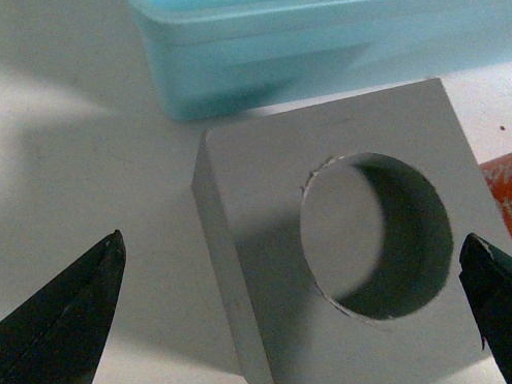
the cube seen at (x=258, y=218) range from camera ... 5 inches
